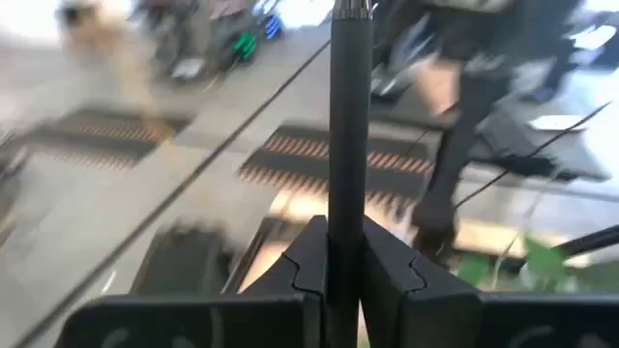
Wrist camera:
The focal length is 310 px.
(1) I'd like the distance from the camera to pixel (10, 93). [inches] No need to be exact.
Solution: 161 in
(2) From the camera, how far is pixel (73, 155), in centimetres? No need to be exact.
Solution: 281 cm
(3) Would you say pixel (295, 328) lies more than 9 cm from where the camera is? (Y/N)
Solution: N
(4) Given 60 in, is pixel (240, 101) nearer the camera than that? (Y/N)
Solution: N
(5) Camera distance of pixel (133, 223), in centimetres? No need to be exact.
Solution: 206 cm
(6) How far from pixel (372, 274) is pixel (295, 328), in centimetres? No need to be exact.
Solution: 4 cm
